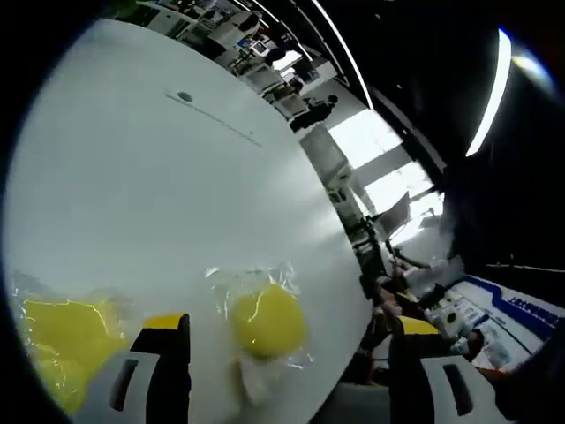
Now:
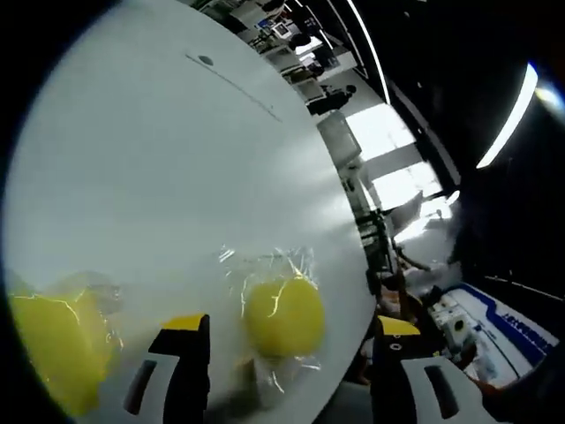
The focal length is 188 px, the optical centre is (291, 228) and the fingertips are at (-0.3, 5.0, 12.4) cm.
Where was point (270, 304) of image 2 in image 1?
[251, 309]
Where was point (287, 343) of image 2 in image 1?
[268, 344]
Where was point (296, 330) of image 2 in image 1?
[275, 331]
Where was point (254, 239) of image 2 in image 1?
[246, 255]
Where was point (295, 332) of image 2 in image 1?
[275, 333]
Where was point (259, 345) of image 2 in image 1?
[245, 348]
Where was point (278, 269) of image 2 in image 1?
[262, 282]
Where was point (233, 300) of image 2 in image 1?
[220, 309]
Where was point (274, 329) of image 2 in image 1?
[254, 331]
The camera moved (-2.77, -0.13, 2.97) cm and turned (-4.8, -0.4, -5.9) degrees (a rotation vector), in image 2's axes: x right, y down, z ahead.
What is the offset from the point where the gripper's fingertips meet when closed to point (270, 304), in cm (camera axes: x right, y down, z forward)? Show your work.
Same point in image 1: (251, 309)
Lens distortion: too large to triangulate
Depth ≈ 14.1 cm
Right of the camera ≈ -1.8 cm
Down from the camera ≈ 6.1 cm
From the fingertips = (right, down, depth) - fingertips = (-1.8, 6.1, 14.1) - (-0.3, 5.0, 12.4) = (-1.5, 1.1, 1.7) cm
Would the fingertips close on that exact spot? no
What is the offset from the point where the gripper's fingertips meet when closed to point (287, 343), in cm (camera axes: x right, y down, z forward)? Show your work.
Same point in image 1: (268, 344)
Lens distortion: too large to triangulate
Depth ≈ 13.5 cm
Right of the camera ≈ -0.4 cm
Down from the camera ≈ 9.5 cm
From the fingertips = (right, down, depth) - fingertips = (-0.4, 9.5, 13.5) - (-0.3, 5.0, 12.4) = (-0.1, 4.5, 1.1) cm
Would the fingertips close on that exact spot? no
